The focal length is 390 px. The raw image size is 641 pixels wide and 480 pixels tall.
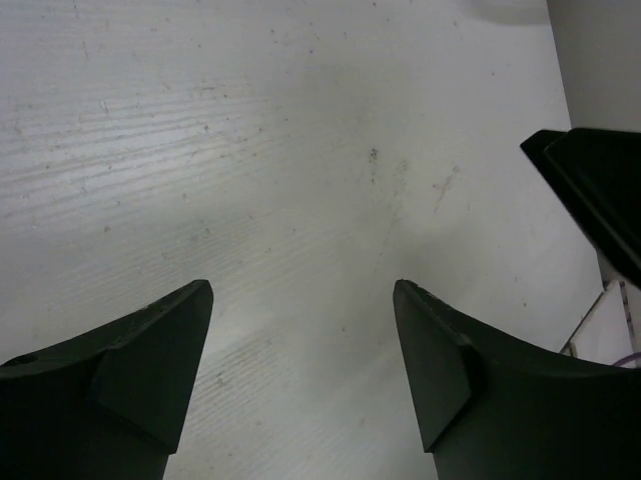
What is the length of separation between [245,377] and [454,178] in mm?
231

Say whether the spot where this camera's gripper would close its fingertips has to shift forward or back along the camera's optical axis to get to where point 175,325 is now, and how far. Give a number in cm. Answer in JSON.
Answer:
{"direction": "back", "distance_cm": 3.6}

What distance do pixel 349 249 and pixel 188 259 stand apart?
103 mm

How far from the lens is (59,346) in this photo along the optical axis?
85 mm

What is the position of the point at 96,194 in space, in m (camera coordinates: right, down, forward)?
(-0.089, -0.021, 0.160)

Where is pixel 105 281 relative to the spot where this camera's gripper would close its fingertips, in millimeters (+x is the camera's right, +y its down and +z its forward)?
(-81, -2, 11)

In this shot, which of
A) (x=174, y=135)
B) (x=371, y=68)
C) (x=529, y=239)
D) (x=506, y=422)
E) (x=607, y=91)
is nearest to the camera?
(x=506, y=422)

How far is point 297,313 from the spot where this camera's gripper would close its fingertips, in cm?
7.3

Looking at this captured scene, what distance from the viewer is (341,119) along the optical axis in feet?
0.810

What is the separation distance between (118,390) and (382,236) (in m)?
0.207

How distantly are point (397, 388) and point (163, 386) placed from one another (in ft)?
0.655

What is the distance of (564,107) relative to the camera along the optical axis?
1.591ft

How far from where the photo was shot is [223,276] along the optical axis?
7.60 inches

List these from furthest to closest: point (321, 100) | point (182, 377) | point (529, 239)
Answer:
point (529, 239) > point (321, 100) > point (182, 377)

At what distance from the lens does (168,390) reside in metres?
0.108

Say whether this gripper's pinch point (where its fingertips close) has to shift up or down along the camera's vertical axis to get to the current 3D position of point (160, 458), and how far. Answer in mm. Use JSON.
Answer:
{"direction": "down", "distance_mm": 40}

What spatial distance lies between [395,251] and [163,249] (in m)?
0.158

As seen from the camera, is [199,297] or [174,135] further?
[174,135]

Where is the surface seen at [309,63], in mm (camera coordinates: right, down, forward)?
(-2, -110, 234)

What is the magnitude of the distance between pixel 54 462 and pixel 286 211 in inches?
6.50

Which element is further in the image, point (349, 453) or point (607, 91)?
point (607, 91)

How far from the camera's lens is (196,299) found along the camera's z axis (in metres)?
0.133

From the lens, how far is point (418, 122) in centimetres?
29.7

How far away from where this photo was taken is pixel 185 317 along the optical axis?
12.3 centimetres

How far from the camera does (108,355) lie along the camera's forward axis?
0.258 feet

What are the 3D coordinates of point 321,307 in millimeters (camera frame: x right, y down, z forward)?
(5, 36, 230)

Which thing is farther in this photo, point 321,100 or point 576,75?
point 576,75
